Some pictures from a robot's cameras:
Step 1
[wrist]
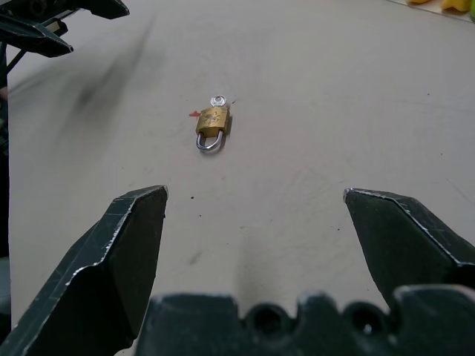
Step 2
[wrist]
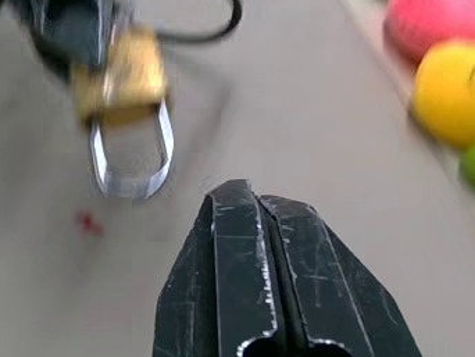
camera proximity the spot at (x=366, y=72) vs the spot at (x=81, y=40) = The spot at (x=81, y=40)
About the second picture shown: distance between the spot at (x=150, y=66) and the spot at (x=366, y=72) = 262 millimeters
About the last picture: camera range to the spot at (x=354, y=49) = 390 millimeters
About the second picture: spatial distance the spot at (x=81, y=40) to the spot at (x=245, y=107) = 185 millimeters
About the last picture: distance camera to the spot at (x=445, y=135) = 341 millimeters
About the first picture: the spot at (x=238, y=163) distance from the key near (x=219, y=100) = 72 millimeters
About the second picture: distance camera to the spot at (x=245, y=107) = 322 millimeters
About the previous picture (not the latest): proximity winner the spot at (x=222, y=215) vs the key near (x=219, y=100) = The spot at (x=222, y=215)
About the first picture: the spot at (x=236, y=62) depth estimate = 270 millimeters
